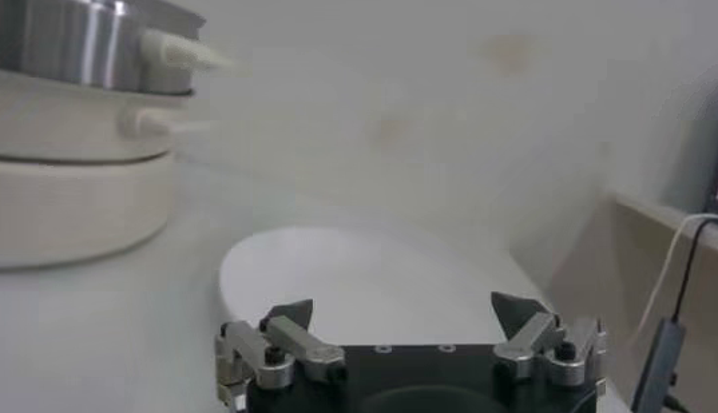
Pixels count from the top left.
- How far into the scene is the spot at pixel (x=253, y=310), counting from the camera? Give it in cm.
- 35.0 cm.
- Give me the direct distance from the spot at pixel (x=253, y=310) to the spot at pixel (x=55, y=194). Give it in cm.
- 16.9 cm.
- How long would a straight line from the spot at pixel (x=209, y=251) to the spot at pixel (x=215, y=243) be? Give it in cm.
- 2.3 cm.
- Depth ordering question: the spot at pixel (x=215, y=243) in front of the spot at pixel (x=433, y=376) relative to the camera? True or false?
- False.
- Depth to the spot at pixel (x=55, y=194), please. Give it in cm.
- 33.9 cm.
- I'd like the distance from the camera to the spot at pixel (x=209, y=251). Give it in cm.
- 46.6 cm.
- Next: the spot at pixel (x=50, y=405) or the spot at pixel (x=178, y=100), which is closer to the camera?
- The spot at pixel (x=50, y=405).
- Next, the distance between the spot at pixel (x=178, y=100) and the spot at pixel (x=50, y=405). Give it in cm.
- 24.6 cm.
